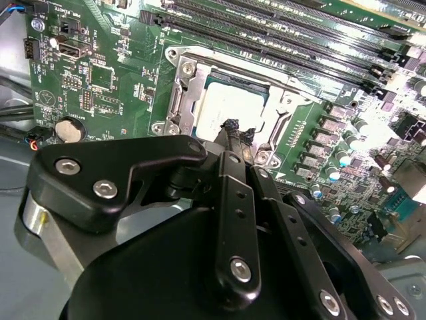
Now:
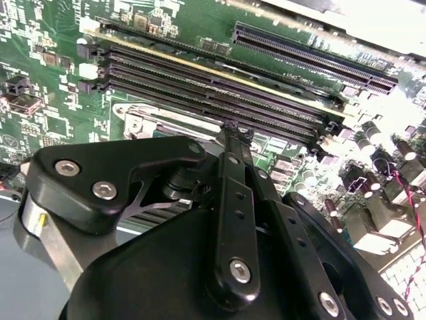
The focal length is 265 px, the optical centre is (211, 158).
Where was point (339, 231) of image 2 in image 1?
[391, 190]
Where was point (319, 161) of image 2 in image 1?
[380, 99]
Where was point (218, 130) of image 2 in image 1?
[273, 75]
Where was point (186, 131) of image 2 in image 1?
[240, 77]
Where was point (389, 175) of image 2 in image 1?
out of view
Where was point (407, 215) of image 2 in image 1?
out of view
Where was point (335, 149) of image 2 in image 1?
[399, 84]
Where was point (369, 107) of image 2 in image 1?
out of view
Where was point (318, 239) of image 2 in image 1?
on the gripper
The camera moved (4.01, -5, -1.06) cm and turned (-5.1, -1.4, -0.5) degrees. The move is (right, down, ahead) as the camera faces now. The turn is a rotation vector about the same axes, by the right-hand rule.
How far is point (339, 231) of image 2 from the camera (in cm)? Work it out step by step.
In image 1: (391, 190)
Lens distortion: small
Without the rotation = (391, 190) rotated by (5.1, 1.4, 0.5) degrees = (399, 168)
Shift in y = 168 - 231 = -63 px
Pixels from centre = 168 - 158 = 10 px
Depth = (focal length × move down - pixels from centre × move ahead) / shift = (265 × (-5) - 10 × (-1.06)) / (-63) = (-1325 - (-10.6)) / (-63) = -1314.4 / (-63) = 20.9 cm
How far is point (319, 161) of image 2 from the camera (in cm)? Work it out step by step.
In image 1: (380, 99)
Lens distortion: small
Without the rotation = (380, 99) rotated by (5.1, 1.4, 0.5) degrees = (394, 74)
Shift in y = 74 - 161 = -87 px
Pixels from centre = 74 - 158 = -84 px
Depth = (focal length × move down - pixels from centre × move ahead) / shift = (265 × (-5) - (-84) × (-1.06)) / (-87) = (-1325 - 89.04) / (-87) = -1414.04 / (-87) = 16.3 cm
